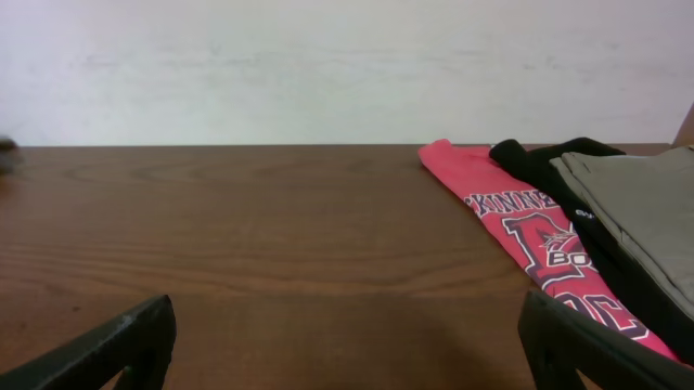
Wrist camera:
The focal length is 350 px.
**Question:** Left or right of the gripper: the red T-shirt at (522, 216)?
**Answer:** Right

**Question:** The red T-shirt at (522, 216): still ahead of the fingertips after they advance 20 cm in the direction they face? (yes/no)
**Answer:** Yes

